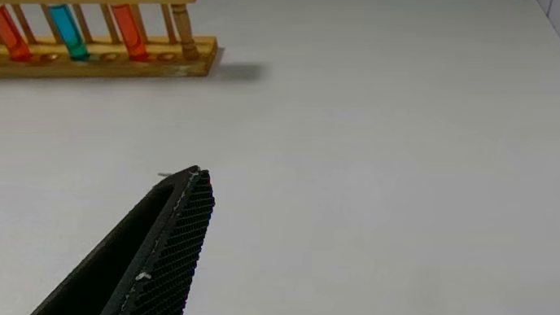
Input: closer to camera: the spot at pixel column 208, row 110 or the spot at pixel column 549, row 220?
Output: spot at pixel column 549, row 220
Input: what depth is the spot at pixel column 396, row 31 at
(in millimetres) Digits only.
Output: 682
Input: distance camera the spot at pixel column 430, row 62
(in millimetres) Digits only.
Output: 612
